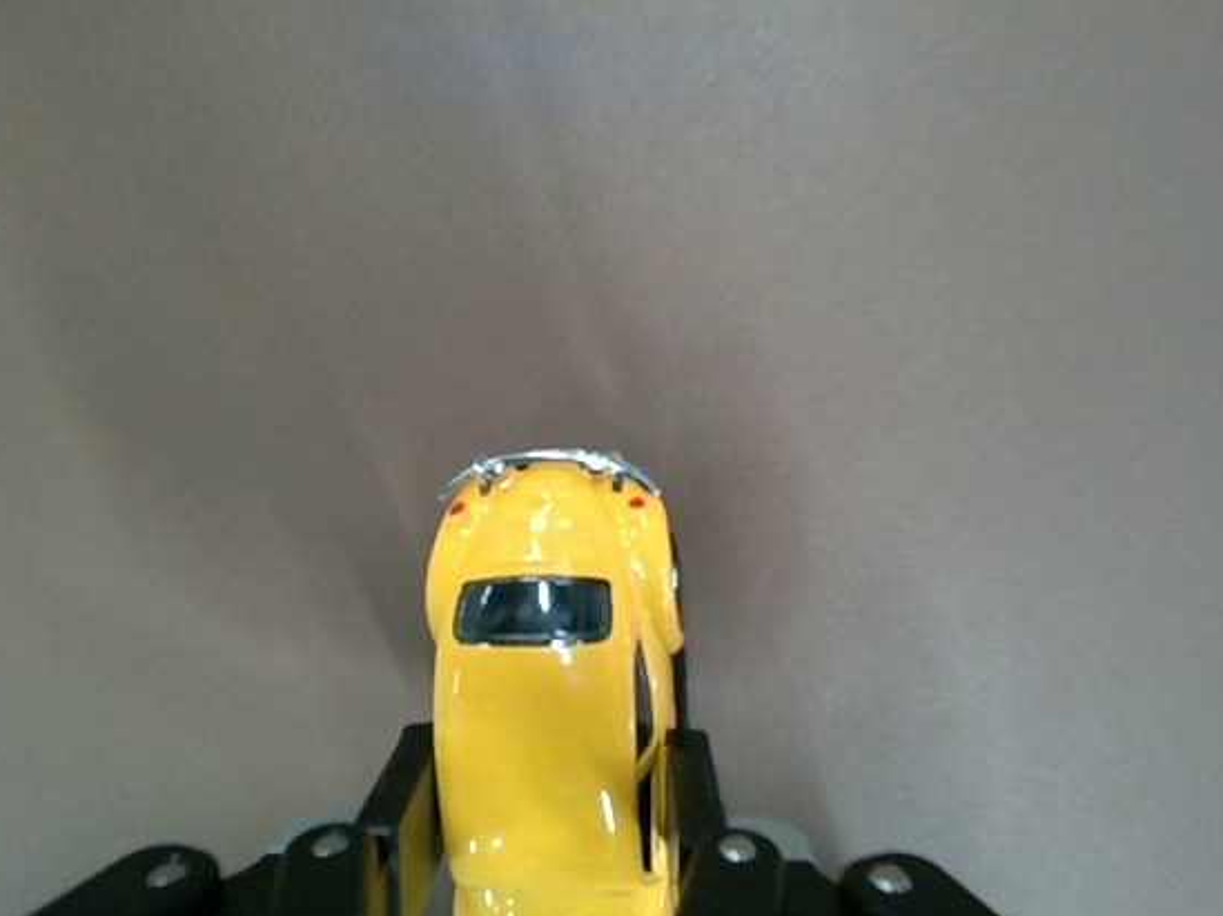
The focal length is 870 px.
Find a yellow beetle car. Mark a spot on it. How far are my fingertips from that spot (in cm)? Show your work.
Where the fingertips would meet: pixel (561, 778), depth ≈ 16.4 cm
Yellow beetle car: pixel (551, 585), depth ≈ 14.5 cm
Forward = object depth - fingertip depth = 14.5 - 16.4 = -1.9 cm
Right of the fingertips ≈ 0.0 cm
Down from the fingertips ≈ -4.0 cm
Total distance = √(forward² + right² + down²) = √((-1.9)² + 0.0² + (-4.0)²) = 4.4 cm
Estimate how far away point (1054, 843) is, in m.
0.179
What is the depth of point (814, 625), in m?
0.177
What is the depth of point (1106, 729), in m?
0.174
